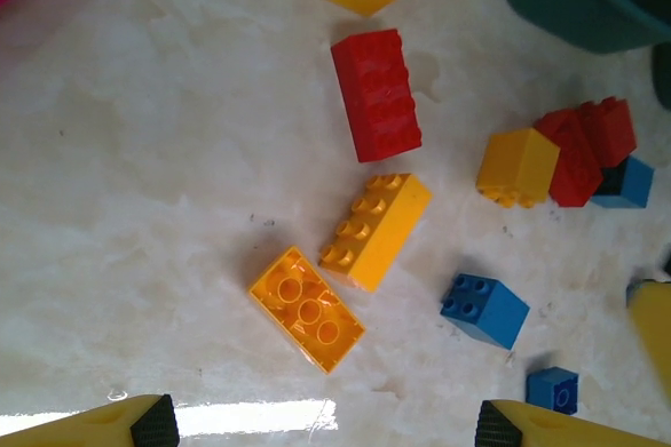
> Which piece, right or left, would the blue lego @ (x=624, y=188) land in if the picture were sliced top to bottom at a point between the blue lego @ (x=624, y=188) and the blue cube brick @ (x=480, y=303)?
Right
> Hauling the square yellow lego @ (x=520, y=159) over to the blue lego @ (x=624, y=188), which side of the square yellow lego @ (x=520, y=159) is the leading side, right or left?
Right
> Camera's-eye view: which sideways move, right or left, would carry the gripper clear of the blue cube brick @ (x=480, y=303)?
Left
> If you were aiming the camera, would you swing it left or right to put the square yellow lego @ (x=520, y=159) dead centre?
Right
